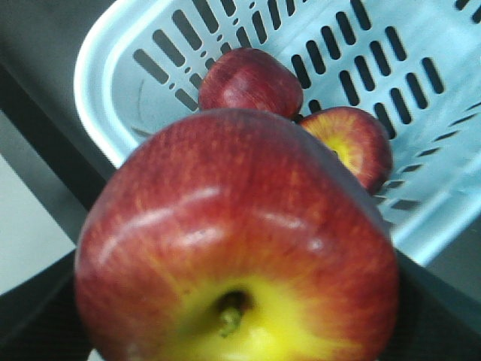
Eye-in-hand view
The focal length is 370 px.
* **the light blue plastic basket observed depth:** 33 cm.
